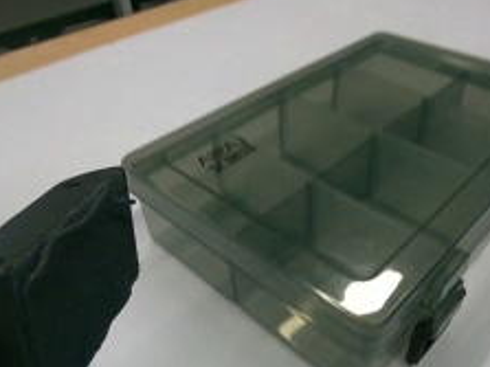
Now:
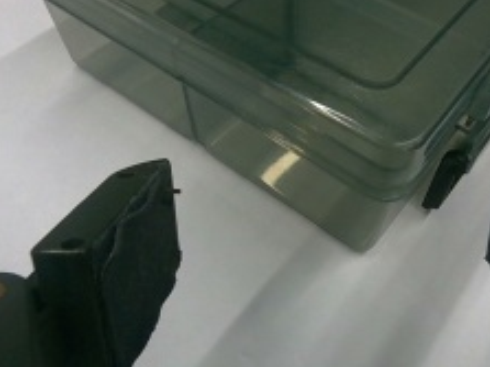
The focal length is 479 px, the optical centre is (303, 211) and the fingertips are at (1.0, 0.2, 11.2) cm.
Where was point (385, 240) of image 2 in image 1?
out of view
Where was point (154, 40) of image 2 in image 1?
[209, 234]
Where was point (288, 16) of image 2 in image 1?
[307, 214]
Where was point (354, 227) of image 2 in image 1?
out of view
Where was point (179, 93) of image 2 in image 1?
[226, 269]
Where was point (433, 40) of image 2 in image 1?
[405, 243]
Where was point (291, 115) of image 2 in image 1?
[298, 294]
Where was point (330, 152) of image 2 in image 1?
[325, 322]
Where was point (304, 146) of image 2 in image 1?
[308, 315]
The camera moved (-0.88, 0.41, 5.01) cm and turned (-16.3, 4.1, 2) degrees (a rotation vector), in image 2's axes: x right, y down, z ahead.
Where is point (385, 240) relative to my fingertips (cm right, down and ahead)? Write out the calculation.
In image 1: out of view, so can't triangulate
Depth ≈ 13.9 cm
Right of the camera = (x - centre x) · depth / focal length = (385 - 303) · 13.9 / 479 = 2.4 cm
Down from the camera = (y - centre y) · depth / focal length = (240 - 211) · 13.9 / 479 = 0.8 cm
From the fingertips = (right, down, depth) - fingertips = (2.4, 0.8, 13.9) - (1.0, 0.2, 11.2) = (1.4, 0.6, 2.7) cm
Between the fingers? no
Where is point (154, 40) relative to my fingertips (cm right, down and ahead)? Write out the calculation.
In image 1: (209, 234)
Lens distortion: small
Corrected for the turn = (209, 234) rotated by (16.3, -4.1, -2) degrees = (168, 99)
Parallax in y = 99 - 40 = 59 px
Pixels from centre = 99 - 211 = -112 px
Depth = (focal length · move down - pixels from centre · move ahead) / parallax = (479 · 0.41 - (-112) · 5.01) / 59 = (196.39 - (-561.12)) / 59 = 757.51 / 59 = 12.8 cm
Right of the camera = (x - centre x) · depth / focal length = (154 - 303) · 12.8 / 479 = -4.0 cm
Down from the camera = (y - centre y) · depth / focal length = (40 - 211) · 12.8 / 479 = -4.6 cm
From the fingertips = (right, down, depth) - fingertips = (-4.0, -4.6, 12.8) - (1.0, 0.2, 11.2) = (-5.0, -4.8, 1.6) cm
Between the fingers? no
